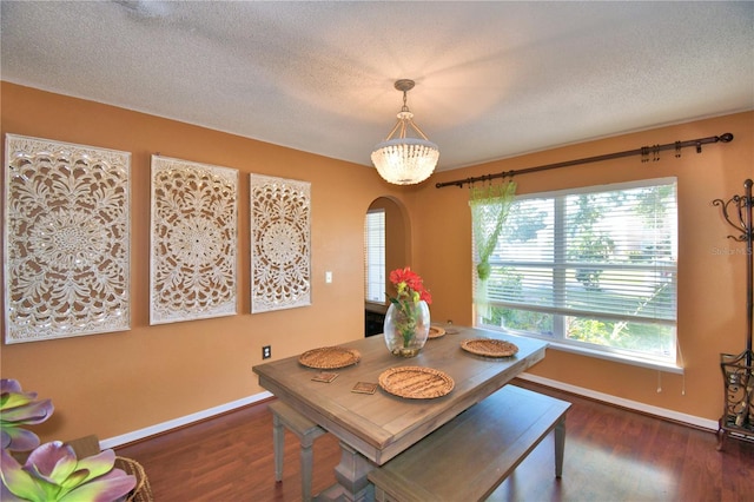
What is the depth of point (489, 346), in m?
2.037
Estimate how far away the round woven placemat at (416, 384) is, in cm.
151.8
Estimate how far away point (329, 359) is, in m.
1.862
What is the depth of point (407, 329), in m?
1.872
